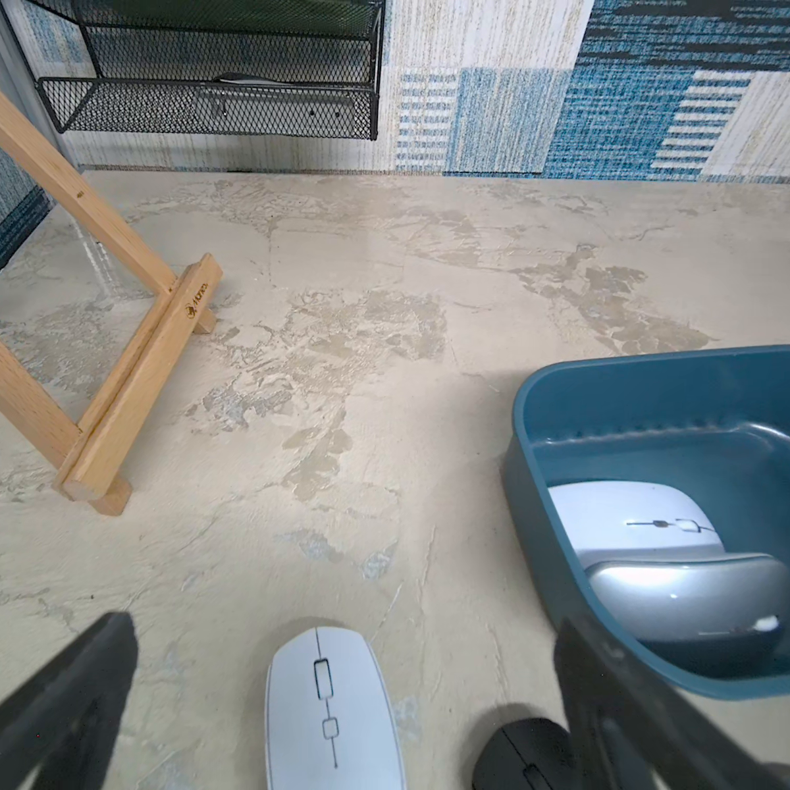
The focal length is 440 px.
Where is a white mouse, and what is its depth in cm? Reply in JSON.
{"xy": [329, 717], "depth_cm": 18.8}
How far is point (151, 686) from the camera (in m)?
0.217
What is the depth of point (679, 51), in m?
0.475
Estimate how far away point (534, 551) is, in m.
0.238
